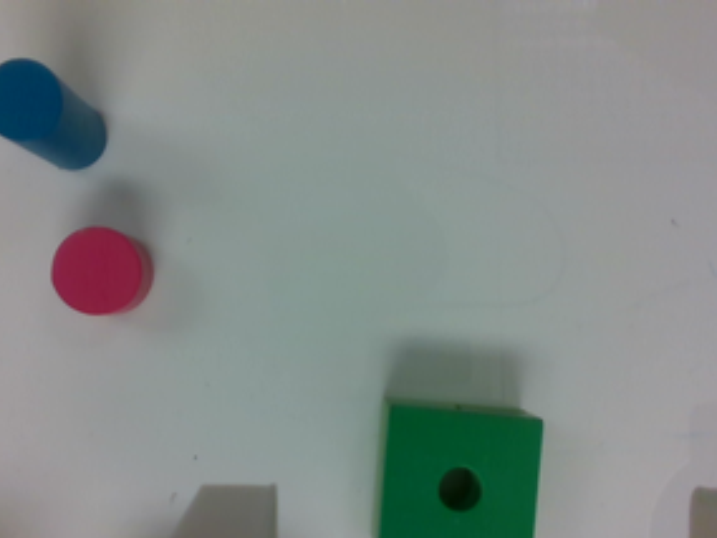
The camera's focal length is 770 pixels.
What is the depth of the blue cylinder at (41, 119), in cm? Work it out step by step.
Actual size ≈ 2.5 cm
Opposite edges: (27, 146), (61, 84)
Size in the image = √((61 - 27)² + (146 - 84)²) = 71 px
Depth = focal length · actual size / size in the image = 770 · 2.5 / 71 = 27.1 cm
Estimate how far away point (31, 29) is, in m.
0.328
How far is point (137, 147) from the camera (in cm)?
33.0
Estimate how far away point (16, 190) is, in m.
0.329
